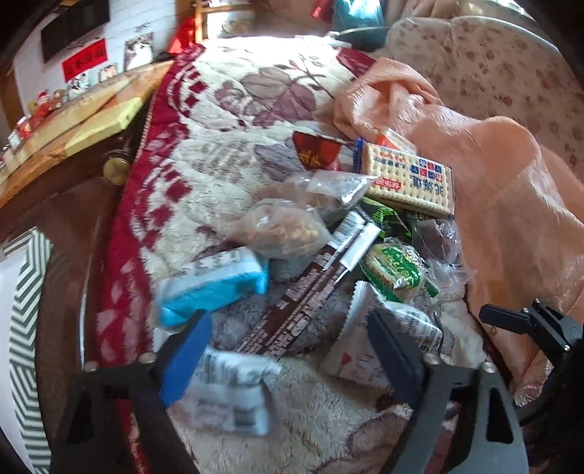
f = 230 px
From the lens, the cracker pack at (x=408, y=179) is about 19.0 cm away.
Comparing the floral blanket at (x=226, y=120) with the white packet at (x=233, y=393), the nearer to the camera is the white packet.
The straight-line distance between the white packet at (x=233, y=393) and the cracker pack at (x=408, y=179) is 22.5 cm.
The distance from the camera to the green biscuit pack at (x=395, y=272) is 13.8 cm.
As the crow flies, the brown bar at (x=302, y=295) to the spot at pixel (x=184, y=384) is 8.2 cm.
The distance from the camera to the brown bar at (x=302, y=295) is 13.0 cm.
The depth of the spot at pixel (x=107, y=215) is 19.1 cm.
